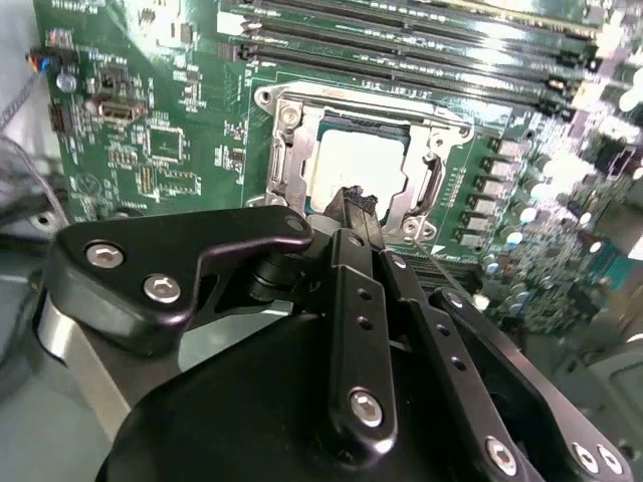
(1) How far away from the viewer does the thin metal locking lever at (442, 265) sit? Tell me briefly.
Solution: In camera coordinates, the thin metal locking lever at (442, 265) has a depth of 9.0 inches.
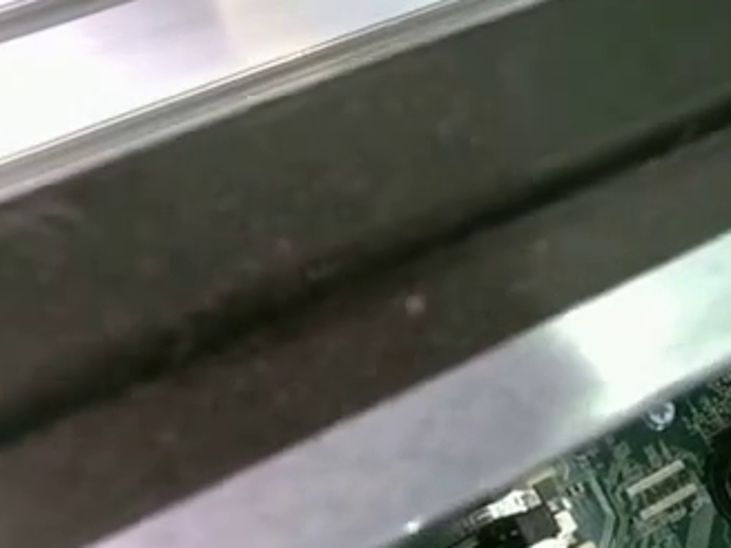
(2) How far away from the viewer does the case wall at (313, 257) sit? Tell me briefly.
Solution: In camera coordinates, the case wall at (313, 257) has a depth of 1.4 inches.
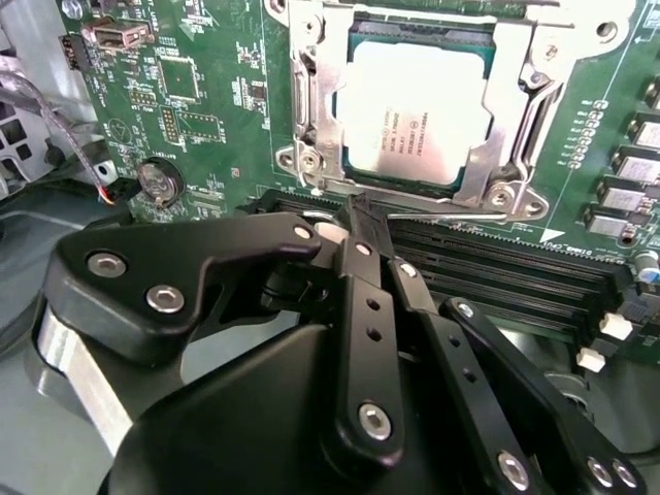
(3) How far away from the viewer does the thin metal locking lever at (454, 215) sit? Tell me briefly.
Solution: In camera coordinates, the thin metal locking lever at (454, 215) has a depth of 5.9 inches.
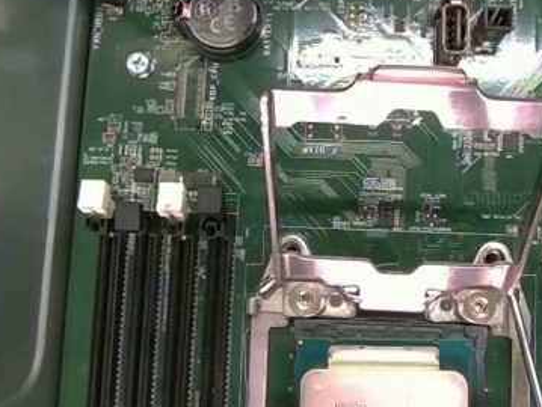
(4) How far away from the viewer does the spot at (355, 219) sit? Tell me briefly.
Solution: In camera coordinates, the spot at (355, 219) has a depth of 6.5 inches.
